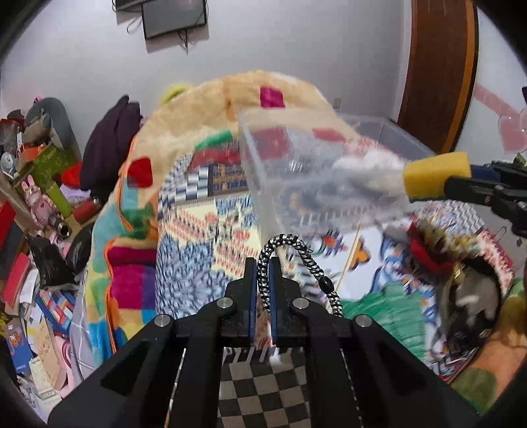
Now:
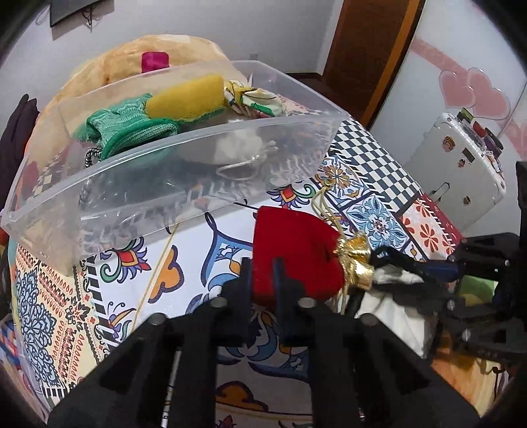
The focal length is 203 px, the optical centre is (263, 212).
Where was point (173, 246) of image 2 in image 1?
[360, 237]
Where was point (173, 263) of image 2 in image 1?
[362, 247]
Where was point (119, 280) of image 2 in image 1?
[324, 254]
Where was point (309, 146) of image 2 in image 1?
hidden
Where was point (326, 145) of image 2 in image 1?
hidden
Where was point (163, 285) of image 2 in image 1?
[358, 260]
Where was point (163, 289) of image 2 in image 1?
[358, 262]
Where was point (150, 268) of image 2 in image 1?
[347, 249]
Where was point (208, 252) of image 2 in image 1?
[381, 243]
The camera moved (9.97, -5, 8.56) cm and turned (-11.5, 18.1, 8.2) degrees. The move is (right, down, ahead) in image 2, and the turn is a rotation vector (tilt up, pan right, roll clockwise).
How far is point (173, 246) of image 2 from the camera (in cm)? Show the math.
Match in image 1: (360, 237)
Lens distortion: too large to triangulate
Depth ≈ 13.2 cm
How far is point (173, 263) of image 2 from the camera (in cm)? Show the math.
Match in image 1: (362, 247)
Lens distortion: too large to triangulate
Depth ≈ 12.5 cm
